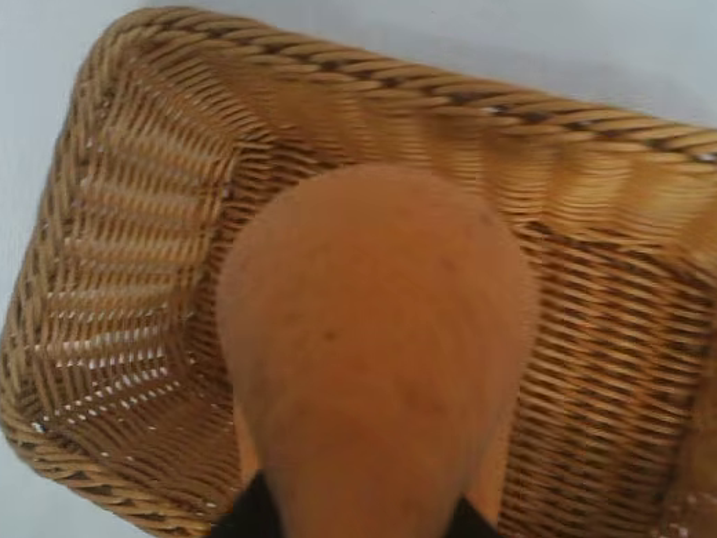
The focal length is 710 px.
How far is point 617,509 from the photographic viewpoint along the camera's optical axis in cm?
27.3

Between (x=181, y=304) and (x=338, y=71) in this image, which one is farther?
(x=181, y=304)

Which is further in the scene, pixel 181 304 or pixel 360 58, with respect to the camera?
pixel 181 304

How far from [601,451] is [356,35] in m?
0.20

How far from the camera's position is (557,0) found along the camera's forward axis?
0.972 feet

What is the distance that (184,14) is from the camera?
0.25m

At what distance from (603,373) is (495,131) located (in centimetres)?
11.2

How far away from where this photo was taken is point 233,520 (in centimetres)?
8.3

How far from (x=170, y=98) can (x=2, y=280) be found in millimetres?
162

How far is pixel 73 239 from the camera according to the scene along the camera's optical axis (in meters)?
0.27

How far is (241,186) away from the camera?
318 mm

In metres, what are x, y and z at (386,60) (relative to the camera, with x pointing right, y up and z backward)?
(0.009, 0.067, -0.228)

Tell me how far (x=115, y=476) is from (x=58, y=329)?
0.06m

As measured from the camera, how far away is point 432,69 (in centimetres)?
22.5

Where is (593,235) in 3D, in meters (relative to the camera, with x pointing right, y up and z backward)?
(0.091, 0.013, -0.275)

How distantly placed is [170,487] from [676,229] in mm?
201

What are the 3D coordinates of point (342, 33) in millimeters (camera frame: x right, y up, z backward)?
(-7, 105, -317)

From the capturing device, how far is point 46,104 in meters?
0.36

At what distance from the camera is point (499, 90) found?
22.1 centimetres

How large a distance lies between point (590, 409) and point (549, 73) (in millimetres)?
136
